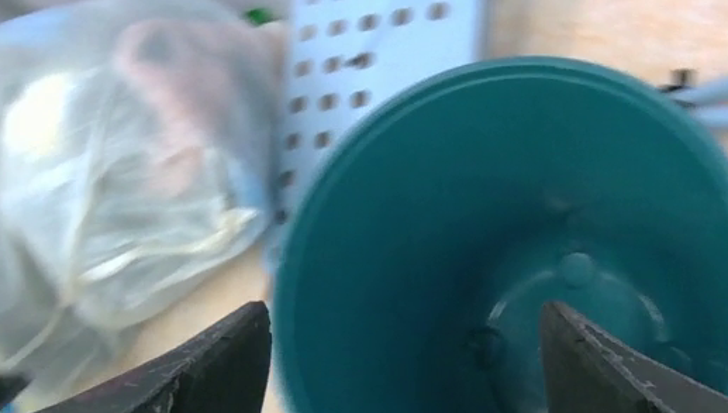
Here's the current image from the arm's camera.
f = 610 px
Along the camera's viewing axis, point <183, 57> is sixty centimetres out.
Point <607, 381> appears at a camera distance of nine centimetres.
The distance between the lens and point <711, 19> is fifty-six centimetres.
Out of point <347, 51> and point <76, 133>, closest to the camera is point <76, 133>.
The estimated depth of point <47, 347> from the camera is sixty-eight centimetres.
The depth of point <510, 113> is thirty-five centimetres.
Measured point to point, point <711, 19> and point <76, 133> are sixty centimetres apart.
